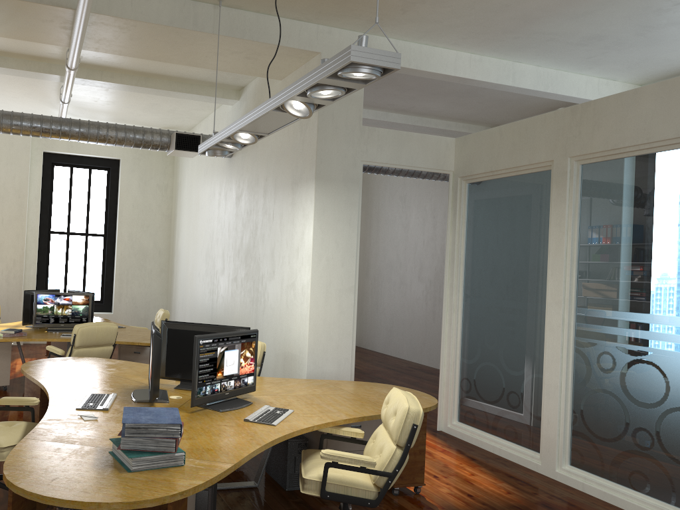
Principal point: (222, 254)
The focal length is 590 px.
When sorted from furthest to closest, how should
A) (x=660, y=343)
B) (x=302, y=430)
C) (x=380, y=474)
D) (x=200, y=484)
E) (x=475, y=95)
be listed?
(x=475, y=95)
(x=660, y=343)
(x=302, y=430)
(x=380, y=474)
(x=200, y=484)

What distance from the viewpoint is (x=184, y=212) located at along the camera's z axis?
11773 mm

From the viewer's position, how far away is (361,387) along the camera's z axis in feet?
17.7

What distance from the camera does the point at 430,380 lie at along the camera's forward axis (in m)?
10.1

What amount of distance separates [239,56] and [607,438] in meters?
5.12

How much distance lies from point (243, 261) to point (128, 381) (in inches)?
139

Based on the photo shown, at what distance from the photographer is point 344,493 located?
3.64 meters

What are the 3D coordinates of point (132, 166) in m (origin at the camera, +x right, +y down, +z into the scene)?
(-1.93, -1.90, 12.65)

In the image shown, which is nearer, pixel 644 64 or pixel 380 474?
pixel 380 474

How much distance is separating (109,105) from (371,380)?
642 cm

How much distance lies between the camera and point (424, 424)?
482 centimetres

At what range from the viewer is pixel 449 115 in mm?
9677

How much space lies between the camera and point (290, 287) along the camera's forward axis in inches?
267

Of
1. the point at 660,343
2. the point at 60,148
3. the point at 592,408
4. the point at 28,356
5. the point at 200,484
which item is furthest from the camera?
the point at 60,148

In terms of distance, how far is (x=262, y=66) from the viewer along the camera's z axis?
270 inches

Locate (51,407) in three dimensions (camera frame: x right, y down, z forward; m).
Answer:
(-1.20, 1.07, 4.15)

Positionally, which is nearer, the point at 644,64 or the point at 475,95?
the point at 644,64

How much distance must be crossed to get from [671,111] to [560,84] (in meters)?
3.11

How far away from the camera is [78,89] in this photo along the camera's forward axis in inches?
364

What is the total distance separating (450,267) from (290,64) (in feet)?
9.82

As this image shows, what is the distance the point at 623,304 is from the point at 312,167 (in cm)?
311

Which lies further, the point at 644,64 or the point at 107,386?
the point at 644,64

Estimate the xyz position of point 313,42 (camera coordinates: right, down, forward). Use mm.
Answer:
(974, -2284, 6319)
